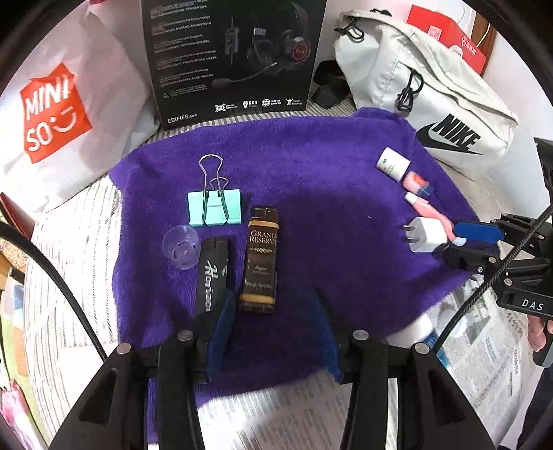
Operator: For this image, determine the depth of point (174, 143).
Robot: 7.0 in, roughly.
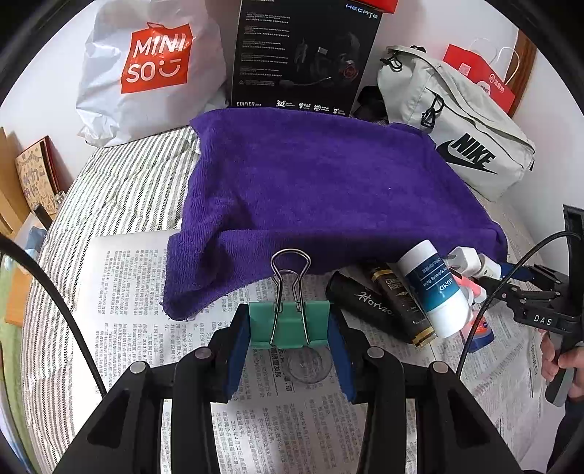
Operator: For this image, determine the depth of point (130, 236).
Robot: 6.1 in, roughly.
